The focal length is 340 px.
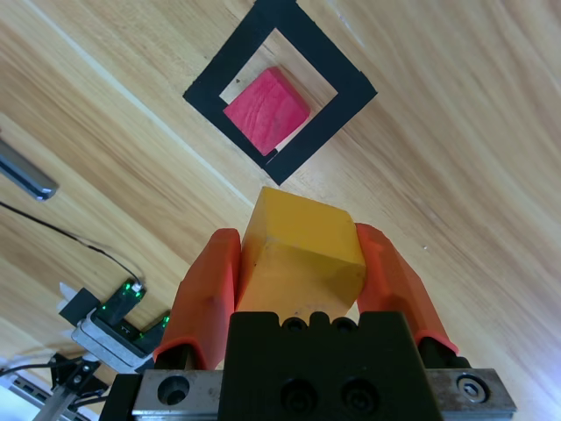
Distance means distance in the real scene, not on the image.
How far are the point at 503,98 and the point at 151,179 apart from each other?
10.89 inches

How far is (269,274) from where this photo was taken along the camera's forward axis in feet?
0.40

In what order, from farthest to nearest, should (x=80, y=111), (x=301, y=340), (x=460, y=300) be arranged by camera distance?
(x=460, y=300), (x=80, y=111), (x=301, y=340)

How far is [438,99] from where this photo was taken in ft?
0.79

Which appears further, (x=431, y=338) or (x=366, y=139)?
(x=366, y=139)

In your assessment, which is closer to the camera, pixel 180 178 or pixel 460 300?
pixel 180 178

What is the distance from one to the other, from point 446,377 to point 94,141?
0.985 ft

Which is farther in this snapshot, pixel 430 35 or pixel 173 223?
pixel 173 223

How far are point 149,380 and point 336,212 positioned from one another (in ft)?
0.30

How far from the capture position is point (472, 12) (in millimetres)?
218

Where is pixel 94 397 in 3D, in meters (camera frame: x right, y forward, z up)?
(-0.226, 0.412, -0.218)

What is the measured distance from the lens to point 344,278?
122mm

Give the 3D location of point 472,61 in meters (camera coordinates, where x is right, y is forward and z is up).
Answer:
(0.130, 0.229, 0.105)

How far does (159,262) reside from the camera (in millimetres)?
330

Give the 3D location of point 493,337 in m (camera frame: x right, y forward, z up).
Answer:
(0.203, 0.325, -0.114)

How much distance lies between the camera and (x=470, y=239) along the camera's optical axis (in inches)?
11.20

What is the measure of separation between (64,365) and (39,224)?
180mm

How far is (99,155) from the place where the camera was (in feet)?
0.95

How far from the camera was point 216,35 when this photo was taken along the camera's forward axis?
240mm

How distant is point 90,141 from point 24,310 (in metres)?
0.23

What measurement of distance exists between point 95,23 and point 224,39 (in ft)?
0.31

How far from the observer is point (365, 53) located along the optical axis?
0.23 meters

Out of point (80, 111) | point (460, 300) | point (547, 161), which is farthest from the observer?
point (460, 300)
